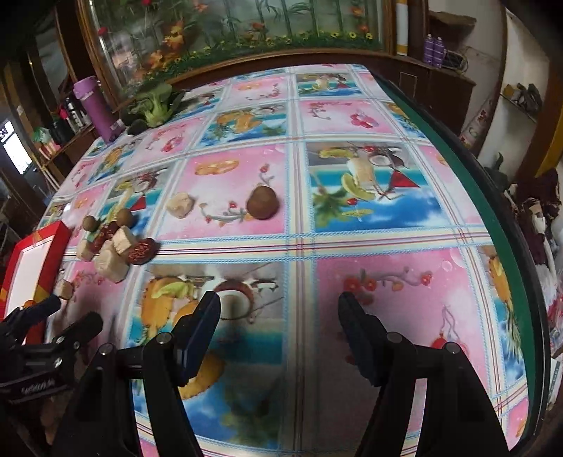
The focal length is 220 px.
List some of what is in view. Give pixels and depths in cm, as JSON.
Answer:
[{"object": "brown round fruit", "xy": [264, 203], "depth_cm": 16.3}, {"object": "pale chunk", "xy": [180, 205], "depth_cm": 18.6}]

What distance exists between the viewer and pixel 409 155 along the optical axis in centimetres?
20.3

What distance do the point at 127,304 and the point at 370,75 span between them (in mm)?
575

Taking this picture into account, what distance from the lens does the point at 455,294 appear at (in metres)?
0.114

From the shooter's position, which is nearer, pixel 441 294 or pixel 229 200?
pixel 441 294

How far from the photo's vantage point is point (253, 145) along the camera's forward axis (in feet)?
0.803

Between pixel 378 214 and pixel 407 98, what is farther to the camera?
pixel 407 98

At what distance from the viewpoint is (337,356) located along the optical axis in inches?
4.33

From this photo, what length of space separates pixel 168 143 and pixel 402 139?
0.346m

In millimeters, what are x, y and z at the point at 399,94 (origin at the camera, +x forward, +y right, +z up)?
(305, 235, 280)

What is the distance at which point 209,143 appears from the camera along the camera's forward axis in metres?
0.265

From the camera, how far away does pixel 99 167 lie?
0.332 meters

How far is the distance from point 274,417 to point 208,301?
0.078 metres

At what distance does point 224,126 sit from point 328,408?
35.1 cm

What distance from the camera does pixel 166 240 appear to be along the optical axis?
0.588ft

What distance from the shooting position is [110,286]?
15.8cm

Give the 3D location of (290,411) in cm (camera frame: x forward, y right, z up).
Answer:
(9.3, 0.6, -9.8)

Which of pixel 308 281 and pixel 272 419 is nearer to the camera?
pixel 272 419
